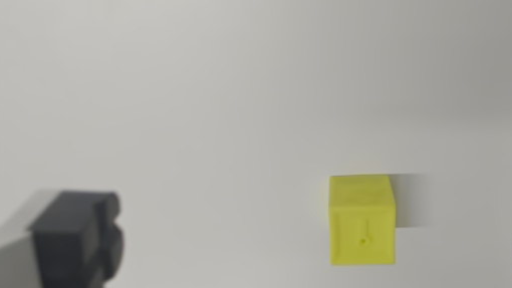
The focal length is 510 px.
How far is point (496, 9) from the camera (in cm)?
41.5
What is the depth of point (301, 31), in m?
0.42
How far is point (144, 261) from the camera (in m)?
0.48
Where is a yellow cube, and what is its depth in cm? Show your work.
Position in the image: (362, 202)
Edge pixels: (362, 176), (362, 264)
Size in the image = 264 - 176 = 88 px
Actual size ≈ 7.2 cm
Depth = focal length × actual size / size in the image = 510 × 7.2 / 88 = 41.7 cm
